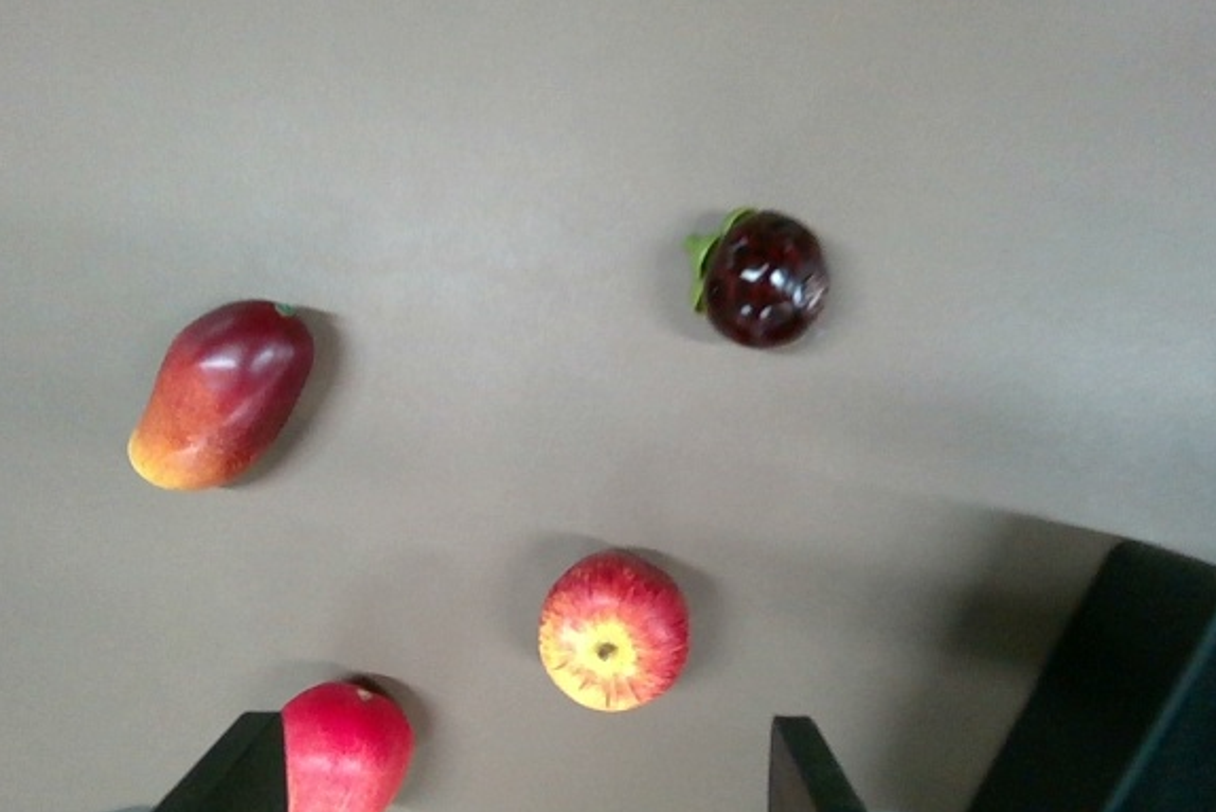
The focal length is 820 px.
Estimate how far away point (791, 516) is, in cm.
42.2
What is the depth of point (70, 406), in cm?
47.6
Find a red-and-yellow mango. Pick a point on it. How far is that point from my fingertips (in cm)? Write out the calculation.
Where the fingertips would meet: pixel (527, 758), depth: about 16.4 cm
Red-and-yellow mango: pixel (221, 391), depth: about 40.2 cm
Forward = object depth - fingertip depth = 40.2 - 16.4 = 23.8 cm
Right of the fingertips: about -16.5 cm
Down from the fingertips: about -9.0 cm
Straight-line distance = sqrt(forward^2 + right^2 + down^2) = sqrt(23.8^2 + (-16.5)^2 + (-9.0)^2) = 30.3 cm
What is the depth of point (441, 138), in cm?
42.2
